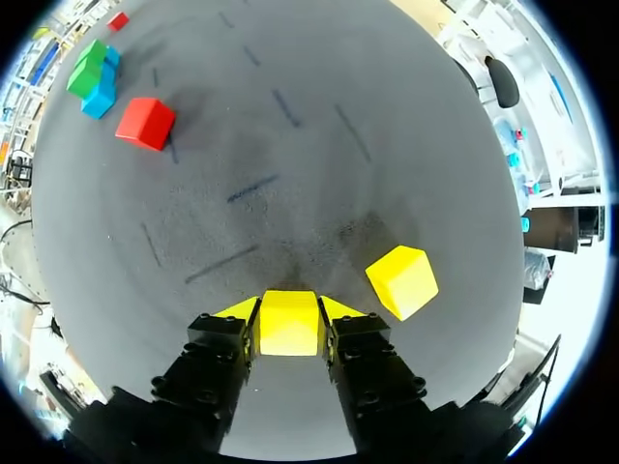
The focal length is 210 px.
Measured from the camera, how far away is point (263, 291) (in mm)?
124

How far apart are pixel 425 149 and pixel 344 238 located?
0.09m

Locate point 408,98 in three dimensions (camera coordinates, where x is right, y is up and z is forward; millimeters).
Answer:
(89, 101, 120)

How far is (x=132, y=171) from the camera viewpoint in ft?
0.40

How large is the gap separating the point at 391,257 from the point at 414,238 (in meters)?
0.03

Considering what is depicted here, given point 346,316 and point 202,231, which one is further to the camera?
point 202,231

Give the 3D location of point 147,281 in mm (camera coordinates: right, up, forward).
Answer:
(-115, -44, 124)

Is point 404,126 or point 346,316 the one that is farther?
point 404,126

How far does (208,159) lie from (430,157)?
0.518ft

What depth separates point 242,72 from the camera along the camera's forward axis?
0.12m

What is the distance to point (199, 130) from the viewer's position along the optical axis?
0.12 m

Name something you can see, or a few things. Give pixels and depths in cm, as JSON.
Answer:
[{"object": "held yellow cube", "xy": [288, 314], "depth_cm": 9.4}]

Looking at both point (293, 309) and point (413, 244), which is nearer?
point (293, 309)

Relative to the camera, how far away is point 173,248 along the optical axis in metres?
0.12

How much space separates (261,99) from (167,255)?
127mm

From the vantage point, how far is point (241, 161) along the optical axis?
4.78 inches

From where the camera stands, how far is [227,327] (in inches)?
2.56

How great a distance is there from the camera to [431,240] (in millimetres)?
124
